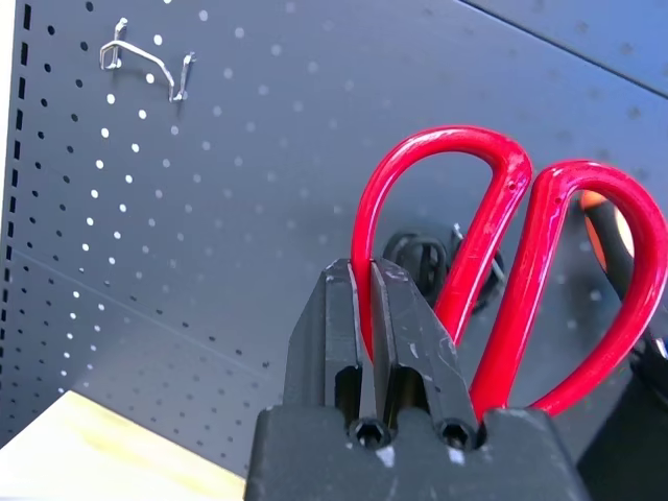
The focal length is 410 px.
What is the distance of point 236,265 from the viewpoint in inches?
11.71

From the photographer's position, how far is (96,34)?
25.4cm

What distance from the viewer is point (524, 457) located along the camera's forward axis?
5.8 centimetres

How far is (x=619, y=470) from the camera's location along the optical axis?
0.202 metres

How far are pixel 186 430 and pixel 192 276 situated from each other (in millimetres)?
159

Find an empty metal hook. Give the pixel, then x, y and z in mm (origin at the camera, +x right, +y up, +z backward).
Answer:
(134, 48), at (-123, 125, -252)

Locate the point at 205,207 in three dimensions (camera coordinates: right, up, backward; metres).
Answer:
(-0.089, 0.031, -0.285)

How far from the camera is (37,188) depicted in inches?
12.09

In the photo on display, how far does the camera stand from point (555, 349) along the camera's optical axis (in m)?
0.273

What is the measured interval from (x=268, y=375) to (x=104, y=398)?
0.170 meters

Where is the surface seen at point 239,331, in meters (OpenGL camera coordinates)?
(-0.072, -0.062, -0.318)

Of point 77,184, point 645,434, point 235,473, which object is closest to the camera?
point 645,434

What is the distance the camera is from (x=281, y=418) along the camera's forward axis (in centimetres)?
6.2

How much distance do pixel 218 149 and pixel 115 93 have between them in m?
0.077

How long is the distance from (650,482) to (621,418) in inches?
1.11

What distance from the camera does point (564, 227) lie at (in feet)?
0.797

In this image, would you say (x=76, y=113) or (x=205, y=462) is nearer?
(x=76, y=113)

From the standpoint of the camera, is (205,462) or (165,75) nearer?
(165,75)
